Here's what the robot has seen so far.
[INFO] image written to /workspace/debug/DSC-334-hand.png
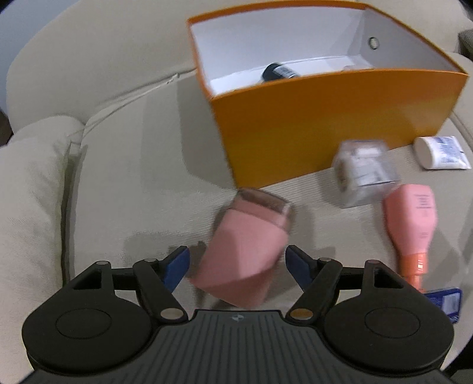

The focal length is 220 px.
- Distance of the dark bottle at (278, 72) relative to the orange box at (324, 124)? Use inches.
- ~5.2 inches
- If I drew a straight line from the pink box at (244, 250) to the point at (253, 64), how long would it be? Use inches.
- ~11.3 inches
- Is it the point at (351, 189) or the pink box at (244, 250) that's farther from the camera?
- the point at (351, 189)
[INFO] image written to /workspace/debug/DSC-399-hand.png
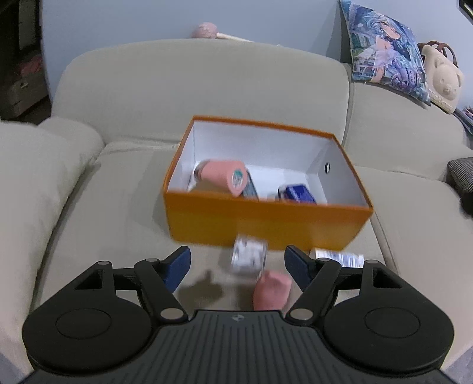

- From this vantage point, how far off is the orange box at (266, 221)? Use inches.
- ~11.6 inches
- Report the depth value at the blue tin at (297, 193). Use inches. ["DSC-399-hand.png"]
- ~14.0 inches
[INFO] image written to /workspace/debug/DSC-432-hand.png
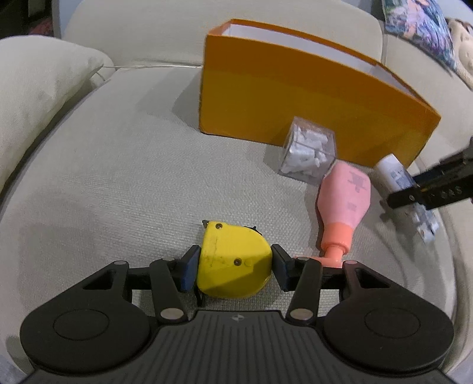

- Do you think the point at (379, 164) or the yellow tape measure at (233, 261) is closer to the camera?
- the yellow tape measure at (233, 261)
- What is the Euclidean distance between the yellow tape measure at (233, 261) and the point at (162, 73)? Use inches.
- ~16.1 inches
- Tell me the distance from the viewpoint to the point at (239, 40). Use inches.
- ~6.2 inches
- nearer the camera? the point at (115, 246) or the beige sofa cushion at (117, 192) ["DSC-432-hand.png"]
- the point at (115, 246)
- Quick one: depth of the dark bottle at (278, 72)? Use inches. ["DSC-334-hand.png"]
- ~9.5 inches
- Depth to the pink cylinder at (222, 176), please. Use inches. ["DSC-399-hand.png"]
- ~14.5 inches
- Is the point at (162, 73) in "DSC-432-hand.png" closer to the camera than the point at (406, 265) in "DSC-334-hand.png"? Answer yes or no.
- no
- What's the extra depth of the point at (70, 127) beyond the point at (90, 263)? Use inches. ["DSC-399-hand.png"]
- ~8.2 inches
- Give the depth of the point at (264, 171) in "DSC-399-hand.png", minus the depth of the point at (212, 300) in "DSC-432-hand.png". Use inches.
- 13.4 inches
